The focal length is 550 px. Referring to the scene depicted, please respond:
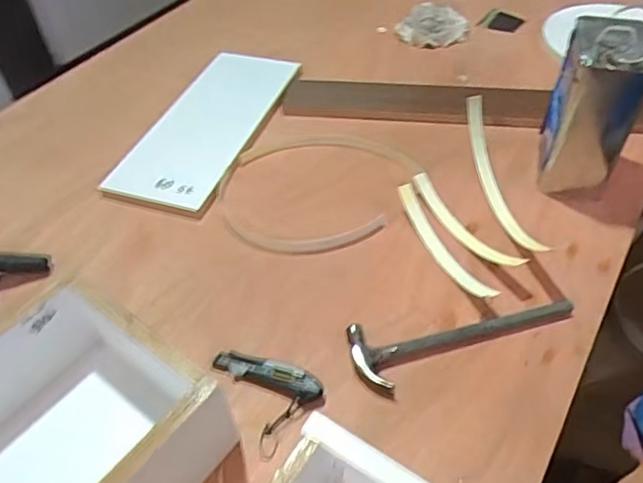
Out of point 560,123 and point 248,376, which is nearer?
point 248,376

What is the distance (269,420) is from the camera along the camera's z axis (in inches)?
26.56

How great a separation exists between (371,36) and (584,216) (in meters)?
0.603

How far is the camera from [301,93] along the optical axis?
41.53 inches

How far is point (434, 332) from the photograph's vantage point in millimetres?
744

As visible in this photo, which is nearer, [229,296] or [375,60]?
[229,296]

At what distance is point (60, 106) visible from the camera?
1.074 metres

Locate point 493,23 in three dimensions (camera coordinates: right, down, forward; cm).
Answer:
(39.5, -50.0, 126.1)

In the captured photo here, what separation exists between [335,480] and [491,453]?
0.192m

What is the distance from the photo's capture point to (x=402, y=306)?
0.783m

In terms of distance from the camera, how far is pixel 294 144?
994 millimetres

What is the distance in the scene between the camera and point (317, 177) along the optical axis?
934mm

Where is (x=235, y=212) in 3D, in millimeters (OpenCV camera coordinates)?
(-140, -48, 888)

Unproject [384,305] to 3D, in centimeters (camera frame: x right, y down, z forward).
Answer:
(8.9, 9.0, 77.6)

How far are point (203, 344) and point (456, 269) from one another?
378 mm

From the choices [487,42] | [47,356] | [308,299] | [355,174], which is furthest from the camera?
[487,42]

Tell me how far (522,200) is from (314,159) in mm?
355

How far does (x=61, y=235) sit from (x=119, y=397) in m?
0.295

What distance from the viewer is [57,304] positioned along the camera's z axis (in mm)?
663

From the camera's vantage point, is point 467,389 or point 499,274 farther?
point 499,274

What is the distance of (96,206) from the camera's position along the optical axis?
87.0 cm

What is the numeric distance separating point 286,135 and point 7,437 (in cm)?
64.0

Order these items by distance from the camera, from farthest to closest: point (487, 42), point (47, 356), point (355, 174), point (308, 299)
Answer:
point (487, 42), point (355, 174), point (308, 299), point (47, 356)
